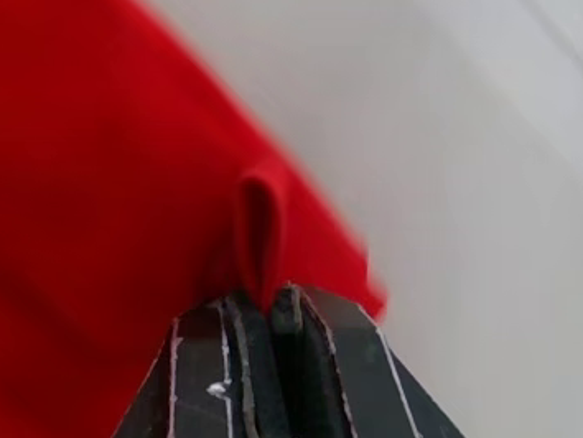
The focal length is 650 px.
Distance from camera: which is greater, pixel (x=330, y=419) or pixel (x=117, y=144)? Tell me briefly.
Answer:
It's pixel (x=117, y=144).
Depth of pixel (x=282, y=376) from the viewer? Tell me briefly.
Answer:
Roughly 8 cm.
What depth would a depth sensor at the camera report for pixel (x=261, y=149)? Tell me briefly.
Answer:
It's about 11 cm away.
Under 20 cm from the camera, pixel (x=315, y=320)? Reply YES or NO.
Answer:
YES
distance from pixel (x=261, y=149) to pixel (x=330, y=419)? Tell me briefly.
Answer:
About 6 cm.
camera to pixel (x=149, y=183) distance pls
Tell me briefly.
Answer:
Depth: 9 cm.
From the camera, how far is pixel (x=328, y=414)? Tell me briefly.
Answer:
Somewhere near 7 cm.
